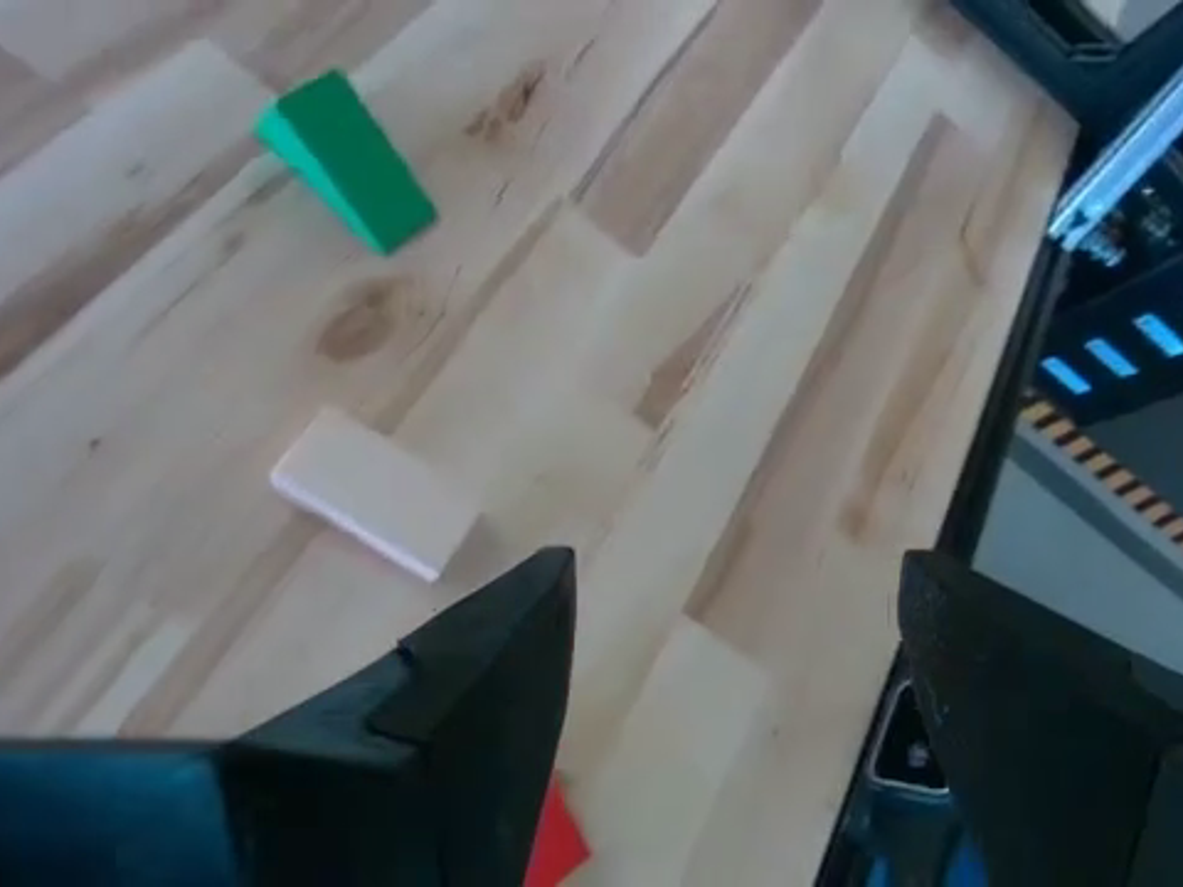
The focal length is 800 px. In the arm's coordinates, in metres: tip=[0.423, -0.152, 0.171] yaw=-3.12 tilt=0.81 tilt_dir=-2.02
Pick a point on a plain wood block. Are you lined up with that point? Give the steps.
Plain wood block: pixel (346, 476)
Spot straight below the gripper: (473, 681)
Offset right in the image ≈ -0.049 m
Offset up in the image ≈ 0.061 m
Image right, in the arm's axes = (cos(yaw), sin(yaw)) = (cos(-3.12), sin(-3.12)) = (-1.000, -0.022)
Image up, in the arm's axes = (-sin(yaw), cos(yaw)) = (0.022, -1.000)
Move = offset right × image right + offset up × image up = -0.049 × (-1.000, -0.022) + 0.061 × (0.022, -1.000) = (0.050, -0.060) m
Target = tip + move = (0.423, -0.152) + (0.050, -0.060) = (0.473, -0.212) m
Distance to move = √(0.050² + (-0.060)²) = 0.078 m
Lined up (within 0.02 m)? 0.078 ≥ 0.02, so no
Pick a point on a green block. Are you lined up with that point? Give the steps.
Green block: pixel (319, 131)
Spot straight below the gripper: (473, 681)
Offset right in the image ≈ -0.075 m
Offset up in the image ≈ 0.181 m
Image right, in the arm's axes = (cos(yaw), sin(yaw)) = (cos(-3.12), sin(-3.12)) = (-1.000, -0.022)
Image up, in the arm's axes = (-sin(yaw), cos(yaw)) = (0.022, -1.000)
Move = offset right × image right + offset up × image up = -0.075 × (-1.000, -0.022) + 0.181 × (0.022, -1.000) = (0.079, -0.179) m
Target = tip + move = (0.423, -0.152) + (0.079, -0.179) = (0.502, -0.331) m
Distance to move = √(0.079² + (-0.179)²) = 0.196 m
Lined up (within 0.02 m)? 0.196 ≥ 0.02, so no
